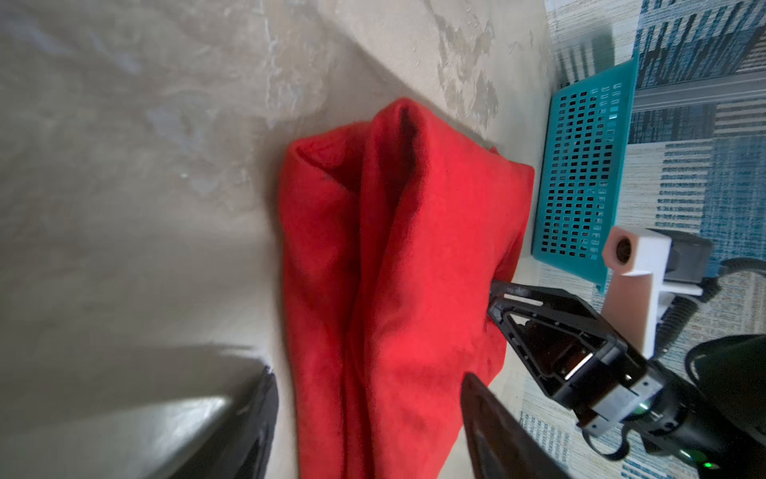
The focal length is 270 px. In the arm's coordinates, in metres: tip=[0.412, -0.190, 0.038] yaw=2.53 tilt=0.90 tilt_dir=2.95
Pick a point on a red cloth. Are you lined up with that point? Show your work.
Red cloth: at (405, 206)
Going straight down, the gripper lands at: (333, 366)
Offset right in the picture ≈ 0.022 m
Offset up in the picture ≈ 0.058 m
Picture right, in the arm's axes = (cos(yaw), sin(yaw)) = (cos(2.53), sin(2.53)) = (-0.819, 0.574)
Picture up, in the arm's axes = (-sin(yaw), cos(yaw)) = (-0.574, -0.819)
Move = offset right × picture right + offset up × picture up = 0.022 × (-0.819, 0.574) + 0.058 × (-0.574, -0.819) = (-0.051, -0.035) m
Goal = tip + move = (0.412, -0.190) + (-0.051, -0.035) = (0.361, -0.225) m
Distance to move = √((-0.051)² + (-0.035)²) = 0.062 m
Lined up (within 0.02 m)? 0.062 ≥ 0.02, so no
